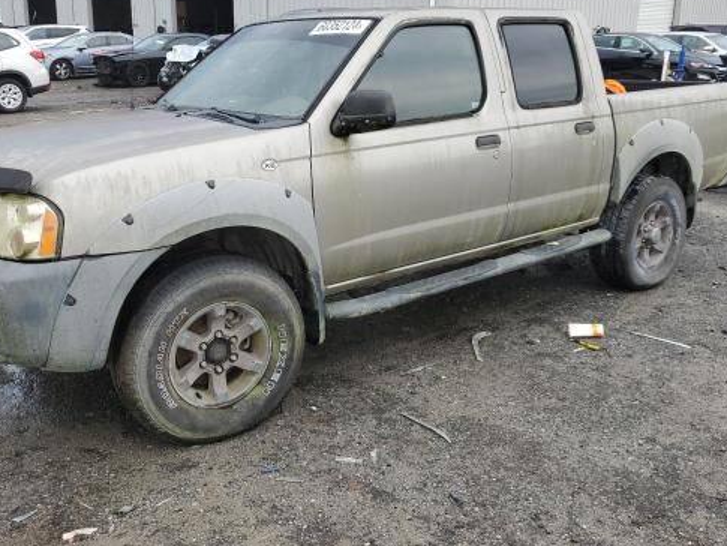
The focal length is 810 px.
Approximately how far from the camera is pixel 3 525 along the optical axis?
9.51ft

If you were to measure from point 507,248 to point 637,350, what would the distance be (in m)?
0.91

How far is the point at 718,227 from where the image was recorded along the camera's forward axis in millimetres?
7480

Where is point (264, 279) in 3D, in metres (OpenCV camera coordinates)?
(-0.42, 0.03, 3.38)

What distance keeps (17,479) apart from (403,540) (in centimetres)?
156

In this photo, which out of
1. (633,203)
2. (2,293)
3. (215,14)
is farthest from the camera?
(215,14)

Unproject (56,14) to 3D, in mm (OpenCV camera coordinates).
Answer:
(-15953, -13421, 40667)

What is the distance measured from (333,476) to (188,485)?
1.88 feet

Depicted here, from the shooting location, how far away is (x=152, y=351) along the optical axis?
10.3ft

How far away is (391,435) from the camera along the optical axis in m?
3.57

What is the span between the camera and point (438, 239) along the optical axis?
13.5 ft

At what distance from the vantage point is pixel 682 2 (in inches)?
1125

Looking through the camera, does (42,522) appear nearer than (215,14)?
Yes

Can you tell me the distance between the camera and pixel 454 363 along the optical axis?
4347 millimetres

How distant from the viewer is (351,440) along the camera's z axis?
11.6 ft

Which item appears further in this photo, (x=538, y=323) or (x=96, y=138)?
(x=538, y=323)

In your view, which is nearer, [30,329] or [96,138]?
[30,329]

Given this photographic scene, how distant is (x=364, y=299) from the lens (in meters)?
3.84

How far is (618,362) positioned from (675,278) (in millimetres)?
1791

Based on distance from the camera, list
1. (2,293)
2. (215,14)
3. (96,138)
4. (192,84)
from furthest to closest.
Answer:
(215,14), (192,84), (96,138), (2,293)

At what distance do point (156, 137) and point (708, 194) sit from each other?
288 inches

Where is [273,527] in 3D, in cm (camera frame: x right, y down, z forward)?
(-32, 91, 292)

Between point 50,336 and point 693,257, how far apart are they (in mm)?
5157
